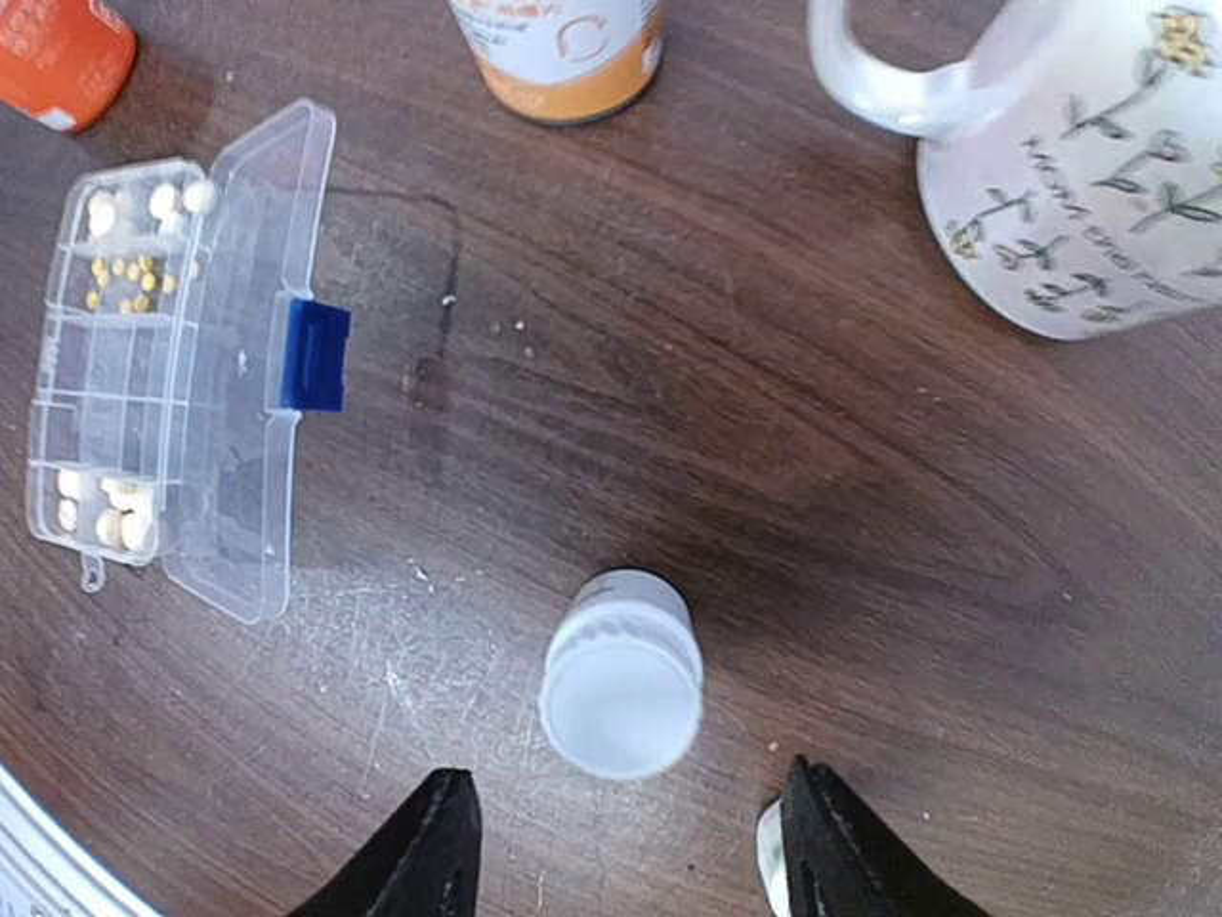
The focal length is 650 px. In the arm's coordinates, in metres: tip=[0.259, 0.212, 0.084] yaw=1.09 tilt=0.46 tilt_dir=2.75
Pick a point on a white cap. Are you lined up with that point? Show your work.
White cap: pixel (621, 702)
Going straight down, the gripper lands at: (634, 760)
Offset right in the image ≈ -0.002 m
Offset up in the image ≈ 0.012 m
Image right, in the arm's axes = (cos(yaw), sin(yaw)) = (cos(1.09), sin(1.09)) = (0.462, 0.887)
Image up, in the arm's axes = (-sin(yaw), cos(yaw)) = (-0.887, 0.462)
Move = offset right * image right + offset up * image up = -0.002 * (0.462, 0.887) + 0.012 * (-0.887, 0.462) = (-0.012, 0.004) m
Target = tip + move = (0.259, 0.212) + (-0.012, 0.004) = (0.247, 0.216) m
Length of the move = sqrt((-0.012)^2 + 0.004^2) = 0.013 m
Lined up (within 0.02 m)? 0.013 < 0.02, so yes
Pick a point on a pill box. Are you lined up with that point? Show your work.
Pill box: pixel (163, 419)
Going straight down, the gripper lands at: (634, 760)
Offset right in the image ≈ -0.140 m
Offset up in the image ≈ 0.071 m
Image right, in the arm's axes = (cos(yaw), sin(yaw)) = (cos(1.09), sin(1.09)) = (0.462, 0.887)
Image up, in the arm's axes = (-sin(yaw), cos(yaw)) = (-0.887, 0.462)
Move = offset right * image right + offset up * image up = -0.140 * (0.462, 0.887) + 0.071 * (-0.887, 0.462) = (-0.128, -0.091) m
Target = tip + move = (0.259, 0.212) + (-0.128, -0.091) = (0.131, 0.121) m
Length of the move = sqrt((-0.128)^2 + (-0.091)^2) = 0.157 m
Lined up (within 0.02 m)? 0.157 >= 0.02, so no
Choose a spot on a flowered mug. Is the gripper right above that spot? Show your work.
Flowered mug: pixel (1072, 153)
Going straight down, the gripper lands at: (634, 760)
Offset right in the image ≈ 0.088 m
Offset up in the image ≈ 0.109 m
Image right, in the arm's axes = (cos(yaw), sin(yaw)) = (cos(1.09), sin(1.09)) = (0.462, 0.887)
Image up, in the arm's axes = (-sin(yaw), cos(yaw)) = (-0.887, 0.462)
Move = offset right * image right + offset up * image up = 0.088 * (0.462, 0.887) + 0.109 * (-0.887, 0.462) = (-0.056, 0.128) m
Target = tip + move = (0.259, 0.212) + (-0.056, 0.128) = (0.203, 0.340) m
Length of the move = sqrt((-0.056)^2 + 0.128^2) = 0.140 m
Lined up (within 0.02 m)? 0.140 >= 0.02, so no
